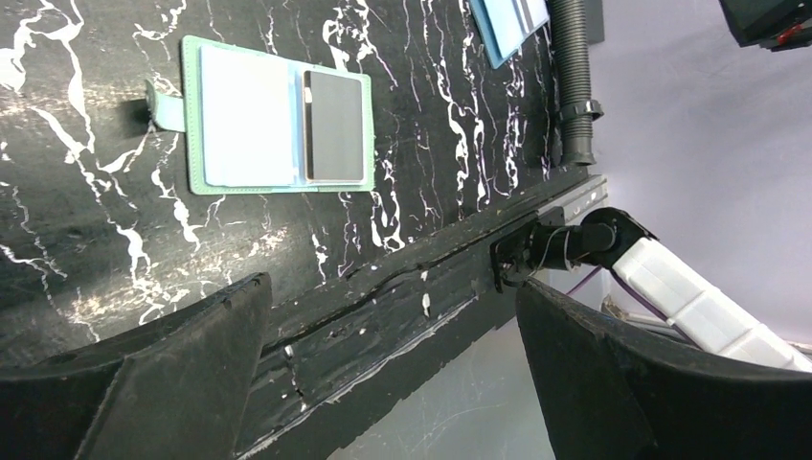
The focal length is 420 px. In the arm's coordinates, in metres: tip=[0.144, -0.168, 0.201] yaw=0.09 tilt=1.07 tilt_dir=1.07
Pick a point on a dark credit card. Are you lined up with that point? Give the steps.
Dark credit card: pixel (336, 125)
Where the gripper would land if lowered straight down: (198, 247)
Error right in the image ≈ 0.107 m
Error up in the image ≈ 0.097 m
Image right, in the arm's axes = (cos(yaw), sin(yaw)) = (cos(0.09), sin(0.09)) = (0.996, 0.090)
Image up, in the arm's axes = (-sin(yaw), cos(yaw)) = (-0.090, 0.996)
Move = error right * image right + error up * image up = 0.107 * (0.996, 0.090) + 0.097 * (-0.090, 0.996) = (0.098, 0.106) m
New position = tip + move = (0.144, -0.168) + (0.098, 0.106) = (0.242, -0.062) m
Distance to move = sqrt(0.098^2 + 0.106^2) = 0.144 m
Lined up (within 0.02 m)? 0.144 >= 0.02, so no
